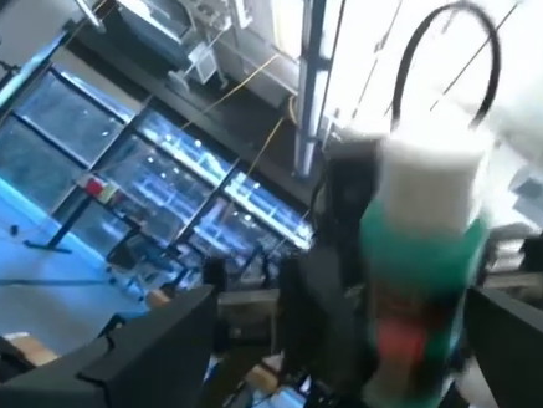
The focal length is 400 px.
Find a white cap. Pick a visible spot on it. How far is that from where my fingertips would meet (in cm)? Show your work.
Where the fingertips would meet: pixel (350, 298), depth ≈ 11.0 cm
White cap: pixel (433, 166), depth ≈ 9.1 cm
Forward = object depth - fingertip depth = 9.1 - 11.0 = -1.9 cm
Right of the fingertips ≈ 1.7 cm
Down from the fingertips ≈ -3.3 cm
Total distance = √(forward² + right² + down²) = √((-1.9)² + 1.7² + (-3.3)²) = 4.2 cm
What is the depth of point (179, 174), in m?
4.797
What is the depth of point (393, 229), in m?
0.101
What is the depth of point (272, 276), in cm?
21.4
